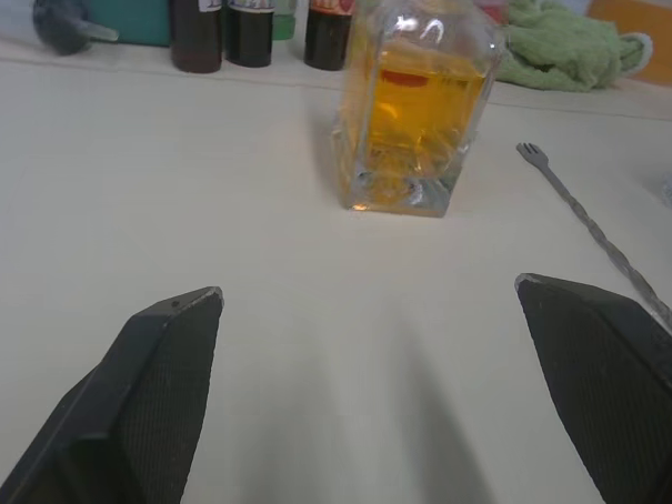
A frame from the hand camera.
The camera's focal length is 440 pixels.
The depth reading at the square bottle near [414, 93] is 18.8 centimeters.
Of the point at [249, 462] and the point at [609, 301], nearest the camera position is the point at [609, 301].
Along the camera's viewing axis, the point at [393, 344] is 14.8 centimeters out.
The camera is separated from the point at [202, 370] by 8.5 centimeters.
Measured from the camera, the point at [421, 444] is 12.1 centimeters away.
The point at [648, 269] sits 20.9 centimeters from the camera.
